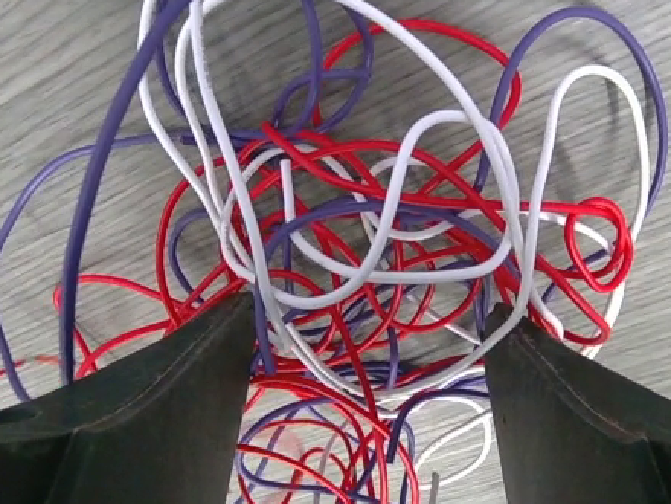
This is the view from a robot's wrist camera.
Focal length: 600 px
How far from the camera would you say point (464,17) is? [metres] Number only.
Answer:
0.117
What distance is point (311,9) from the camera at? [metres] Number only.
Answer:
0.117
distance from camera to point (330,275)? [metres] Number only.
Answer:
0.165
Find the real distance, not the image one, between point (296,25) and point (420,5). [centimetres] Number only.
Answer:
2.5
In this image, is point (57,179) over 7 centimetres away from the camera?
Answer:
yes
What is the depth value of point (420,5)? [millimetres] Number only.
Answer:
116
